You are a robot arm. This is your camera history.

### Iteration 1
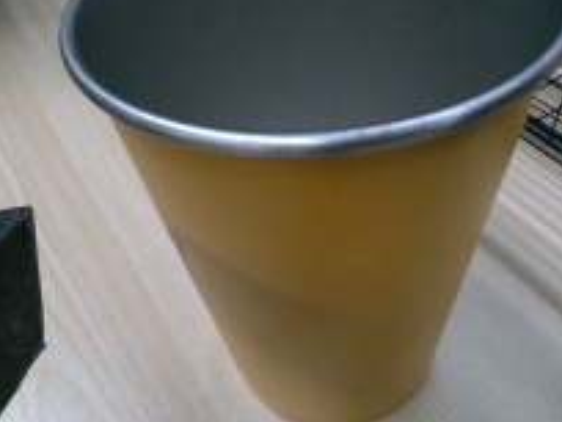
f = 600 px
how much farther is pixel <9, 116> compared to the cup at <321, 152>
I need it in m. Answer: 0.198 m

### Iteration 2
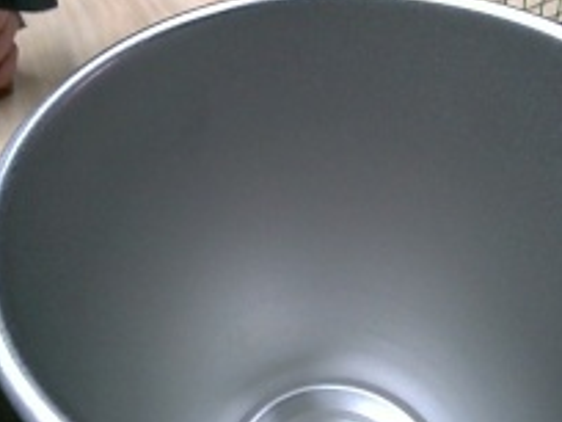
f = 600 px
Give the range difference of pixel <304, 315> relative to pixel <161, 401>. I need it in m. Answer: 0.023 m
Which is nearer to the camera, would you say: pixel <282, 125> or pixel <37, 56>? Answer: pixel <282, 125>
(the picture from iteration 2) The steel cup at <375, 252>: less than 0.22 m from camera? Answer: yes

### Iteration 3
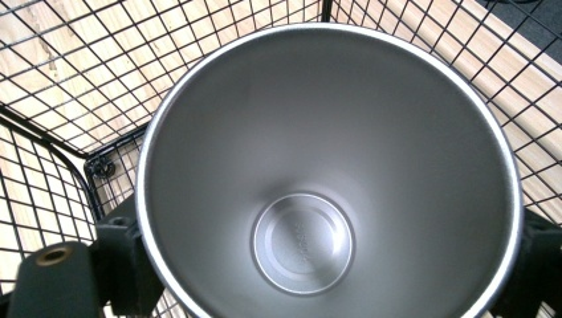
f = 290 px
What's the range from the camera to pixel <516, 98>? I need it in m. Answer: 0.204 m
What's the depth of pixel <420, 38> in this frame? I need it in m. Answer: 0.222 m
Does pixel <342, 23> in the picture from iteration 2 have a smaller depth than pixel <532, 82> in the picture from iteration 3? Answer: yes
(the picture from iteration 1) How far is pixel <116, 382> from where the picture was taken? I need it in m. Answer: 0.178 m
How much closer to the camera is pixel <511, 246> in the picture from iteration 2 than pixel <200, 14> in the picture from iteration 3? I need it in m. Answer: 0.156 m
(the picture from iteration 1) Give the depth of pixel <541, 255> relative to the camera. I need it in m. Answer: 0.196 m
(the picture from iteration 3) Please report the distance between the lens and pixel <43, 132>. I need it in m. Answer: 0.166 m
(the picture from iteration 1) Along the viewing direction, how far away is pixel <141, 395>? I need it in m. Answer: 0.175 m
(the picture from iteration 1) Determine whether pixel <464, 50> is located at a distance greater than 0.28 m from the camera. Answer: no
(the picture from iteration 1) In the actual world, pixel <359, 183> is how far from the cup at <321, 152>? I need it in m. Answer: 0.010 m
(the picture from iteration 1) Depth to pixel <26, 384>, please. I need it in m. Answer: 0.179 m
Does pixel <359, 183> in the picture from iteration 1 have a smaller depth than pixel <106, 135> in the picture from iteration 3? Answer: yes
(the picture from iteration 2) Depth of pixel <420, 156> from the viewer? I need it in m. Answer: 0.099 m
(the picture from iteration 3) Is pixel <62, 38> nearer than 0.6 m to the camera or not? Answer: yes
